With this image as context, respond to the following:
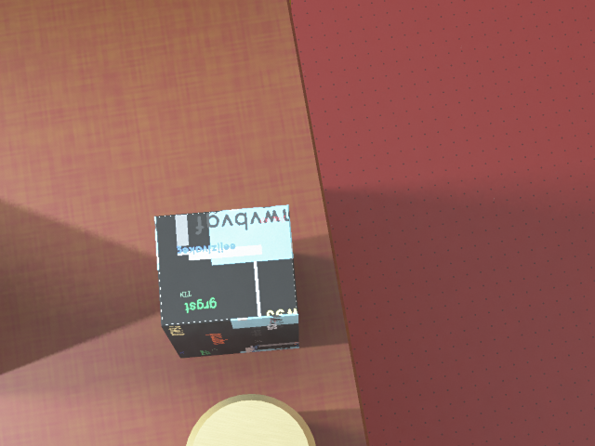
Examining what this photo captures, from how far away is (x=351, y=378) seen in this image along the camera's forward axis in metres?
0.865

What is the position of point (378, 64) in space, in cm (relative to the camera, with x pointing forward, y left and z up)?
(174.7, -10.5, 20.5)

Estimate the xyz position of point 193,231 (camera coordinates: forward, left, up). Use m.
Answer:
(0.764, 0.058, -0.005)

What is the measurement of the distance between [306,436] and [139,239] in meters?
0.207

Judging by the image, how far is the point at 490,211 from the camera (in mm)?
1698

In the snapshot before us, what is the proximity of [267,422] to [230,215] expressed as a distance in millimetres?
118

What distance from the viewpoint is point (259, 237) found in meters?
0.763

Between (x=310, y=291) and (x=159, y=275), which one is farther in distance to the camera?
(x=310, y=291)

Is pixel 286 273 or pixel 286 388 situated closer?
pixel 286 273

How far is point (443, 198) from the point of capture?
1703 millimetres

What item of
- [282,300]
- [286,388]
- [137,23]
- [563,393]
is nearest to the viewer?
[282,300]

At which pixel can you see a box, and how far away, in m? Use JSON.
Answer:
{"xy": [227, 281], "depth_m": 0.757}

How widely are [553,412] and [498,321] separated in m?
0.128

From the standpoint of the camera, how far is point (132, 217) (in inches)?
35.10

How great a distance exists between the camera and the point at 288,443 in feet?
2.448

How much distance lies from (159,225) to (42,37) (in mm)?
225

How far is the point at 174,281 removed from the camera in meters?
0.757

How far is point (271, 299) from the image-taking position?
29.68 inches
